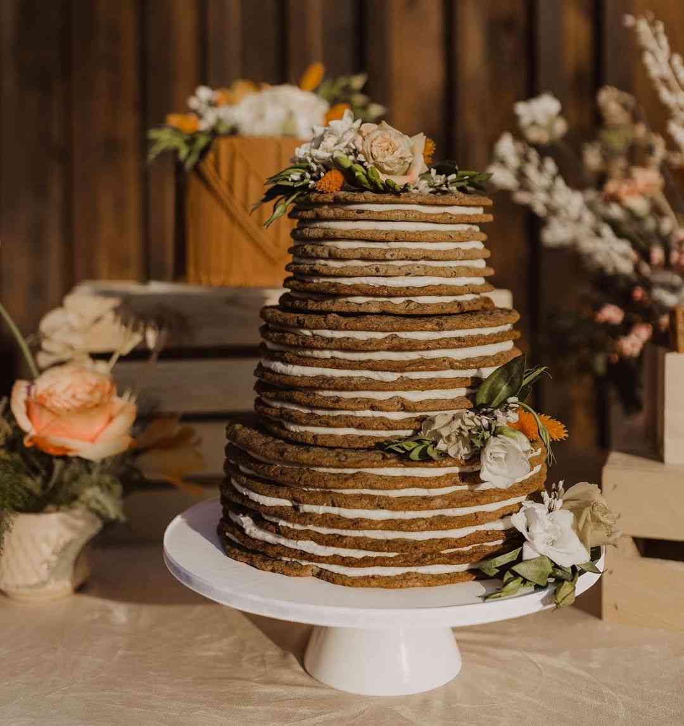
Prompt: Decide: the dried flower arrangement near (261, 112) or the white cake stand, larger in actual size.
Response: The white cake stand

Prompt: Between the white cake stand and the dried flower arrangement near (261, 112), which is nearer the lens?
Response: The white cake stand

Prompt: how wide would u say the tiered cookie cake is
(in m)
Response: 0.29 metres

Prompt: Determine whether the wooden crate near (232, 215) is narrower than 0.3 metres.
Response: Yes

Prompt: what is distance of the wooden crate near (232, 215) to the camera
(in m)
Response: 1.48 metres

